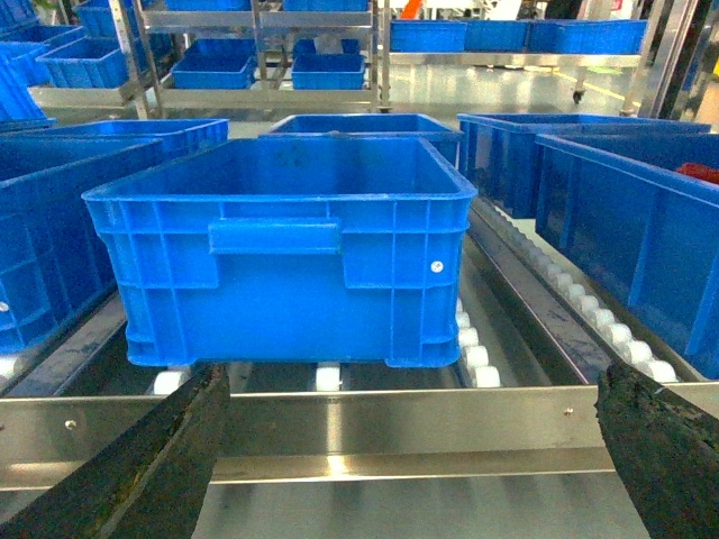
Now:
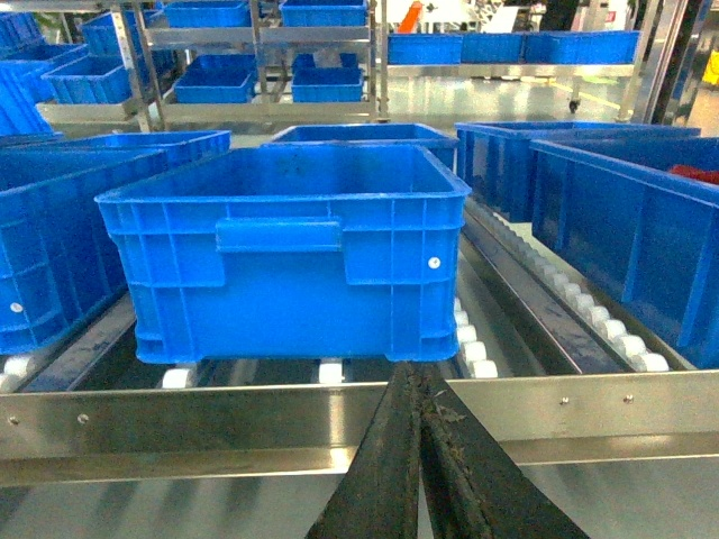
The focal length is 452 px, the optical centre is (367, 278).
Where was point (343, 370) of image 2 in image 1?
[340, 374]
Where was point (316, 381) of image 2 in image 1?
[312, 386]
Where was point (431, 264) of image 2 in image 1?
[434, 268]
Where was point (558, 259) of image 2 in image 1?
[563, 259]
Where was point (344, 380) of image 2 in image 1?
[341, 385]
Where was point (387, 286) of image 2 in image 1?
[387, 290]
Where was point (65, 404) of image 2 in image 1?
[52, 410]
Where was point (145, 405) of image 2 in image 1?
[134, 412]
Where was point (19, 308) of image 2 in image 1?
[5, 307]
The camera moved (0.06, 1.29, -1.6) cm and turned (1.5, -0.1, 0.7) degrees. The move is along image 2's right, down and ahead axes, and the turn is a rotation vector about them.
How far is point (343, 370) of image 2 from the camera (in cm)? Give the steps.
Match in image 1: (340, 374)
Lens distortion: small
With the camera's turn undone = (340, 374) rotated by (-1.5, 0.1, -0.7) degrees = (342, 387)
Disparity in y = 387 − 370 = 17 px
Pixels from centre = 387 − 278 = 109 px
Depth = (focal length × move down − pixels from centre × move ahead) / disparity = (452 × 1.29 − 109 × (-1.6)) / 17 = (583.08 − (-174.4)) / 17 = 757.48 / 17 = 44.6 cm
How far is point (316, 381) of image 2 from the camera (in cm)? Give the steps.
Match in image 1: (312, 386)
Lens distortion: small
With the camera's turn undone = (312, 386) rotated by (-1.5, 0.1, -0.7) degrees = (314, 399)
Disparity in y = 399 − 381 = 18 px
Pixels from centre = 399 − 278 = 121 px
Depth = (focal length × move down − pixels from centre × move ahead) / disparity = (452 × 1.29 − 121 × (-1.6)) / 18 = (583.08 − (-193.6)) / 18 = 776.68 / 18 = 43.1 cm
